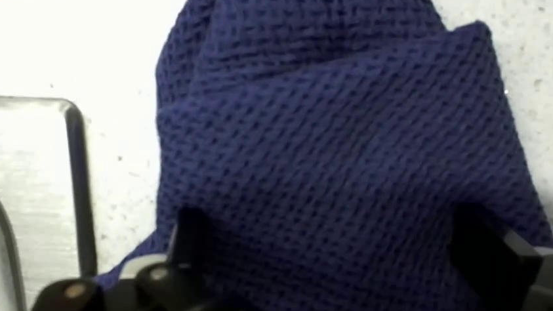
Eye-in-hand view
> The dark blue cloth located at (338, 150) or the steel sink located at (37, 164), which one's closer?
The dark blue cloth.
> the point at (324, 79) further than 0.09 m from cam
Yes.
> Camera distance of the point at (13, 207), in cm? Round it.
Around 19 cm.
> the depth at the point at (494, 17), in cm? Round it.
Around 17 cm.
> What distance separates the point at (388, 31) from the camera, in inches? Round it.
Around 6 in.
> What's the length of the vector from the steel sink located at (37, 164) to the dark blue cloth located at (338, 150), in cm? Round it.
Around 12 cm.
